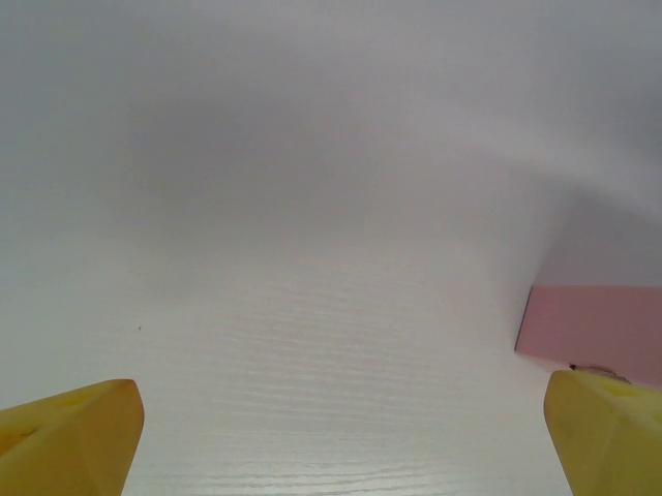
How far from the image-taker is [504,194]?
0.235 meters

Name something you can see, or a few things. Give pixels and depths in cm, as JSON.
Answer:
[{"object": "box", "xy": [595, 320], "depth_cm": 19.3}]

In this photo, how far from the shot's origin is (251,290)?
0.188 m

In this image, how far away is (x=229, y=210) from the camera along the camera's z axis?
188 millimetres

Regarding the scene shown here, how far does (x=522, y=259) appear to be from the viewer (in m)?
0.235

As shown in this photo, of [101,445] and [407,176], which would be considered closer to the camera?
[101,445]

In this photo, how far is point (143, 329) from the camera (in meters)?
0.173

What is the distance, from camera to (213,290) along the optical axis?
0.183 m

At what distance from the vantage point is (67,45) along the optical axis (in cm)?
17.3

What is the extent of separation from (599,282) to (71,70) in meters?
0.307

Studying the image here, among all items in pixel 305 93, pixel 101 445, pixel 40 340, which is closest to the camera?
pixel 101 445

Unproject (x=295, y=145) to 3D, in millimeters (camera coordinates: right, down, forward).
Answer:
(-16, -51, 200)

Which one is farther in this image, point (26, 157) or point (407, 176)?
point (407, 176)

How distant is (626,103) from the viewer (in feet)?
0.891

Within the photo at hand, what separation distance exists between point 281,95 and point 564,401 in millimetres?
173

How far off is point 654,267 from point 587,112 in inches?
4.42

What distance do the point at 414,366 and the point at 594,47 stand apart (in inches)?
9.54

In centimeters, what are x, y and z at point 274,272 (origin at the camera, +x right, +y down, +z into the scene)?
(-2.5, 1.1, 19.1)
